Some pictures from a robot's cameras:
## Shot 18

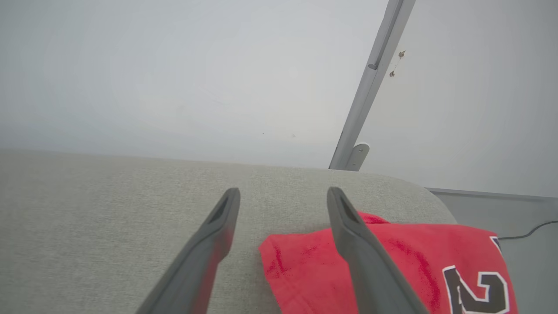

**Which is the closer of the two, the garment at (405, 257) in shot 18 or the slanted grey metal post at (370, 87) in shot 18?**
garment

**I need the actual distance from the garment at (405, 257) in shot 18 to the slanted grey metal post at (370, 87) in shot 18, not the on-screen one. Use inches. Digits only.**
14.7

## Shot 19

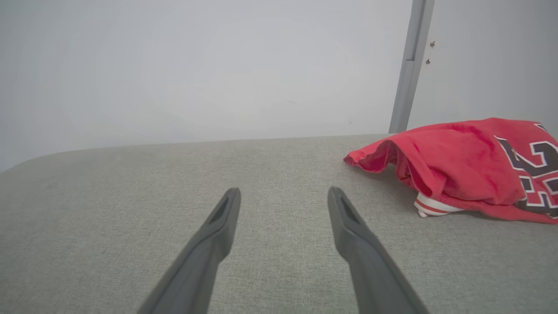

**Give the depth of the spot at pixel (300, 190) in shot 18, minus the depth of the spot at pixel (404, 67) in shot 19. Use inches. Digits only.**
-8.7

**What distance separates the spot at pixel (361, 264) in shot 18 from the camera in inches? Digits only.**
2.8

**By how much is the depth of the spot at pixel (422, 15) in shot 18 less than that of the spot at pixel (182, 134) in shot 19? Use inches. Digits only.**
10.7

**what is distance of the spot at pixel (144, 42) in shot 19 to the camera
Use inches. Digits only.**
20.0

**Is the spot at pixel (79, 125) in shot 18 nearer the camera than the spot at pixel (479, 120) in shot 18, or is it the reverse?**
spot at pixel (79, 125) in shot 18

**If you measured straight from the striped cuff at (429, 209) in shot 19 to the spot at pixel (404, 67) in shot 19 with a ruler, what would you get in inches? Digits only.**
17.6

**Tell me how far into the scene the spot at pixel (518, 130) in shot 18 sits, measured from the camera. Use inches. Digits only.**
23.5

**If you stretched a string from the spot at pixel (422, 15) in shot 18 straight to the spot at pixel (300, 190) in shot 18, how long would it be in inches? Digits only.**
15.2

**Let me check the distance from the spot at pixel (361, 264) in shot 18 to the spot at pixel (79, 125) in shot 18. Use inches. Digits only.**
23.9

